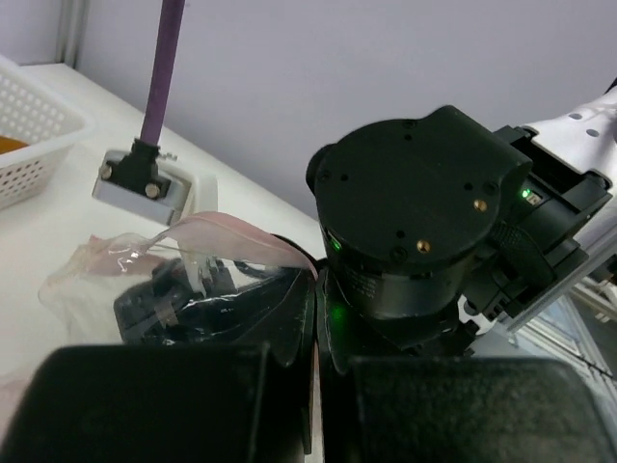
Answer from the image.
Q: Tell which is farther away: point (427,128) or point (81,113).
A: point (81,113)
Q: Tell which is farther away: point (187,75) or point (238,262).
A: point (187,75)
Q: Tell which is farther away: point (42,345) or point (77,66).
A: point (77,66)
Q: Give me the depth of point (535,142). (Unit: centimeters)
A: about 21.3 cm
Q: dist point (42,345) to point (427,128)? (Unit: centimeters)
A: about 36.4 cm
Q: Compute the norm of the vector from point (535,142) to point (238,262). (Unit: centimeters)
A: about 18.0 cm
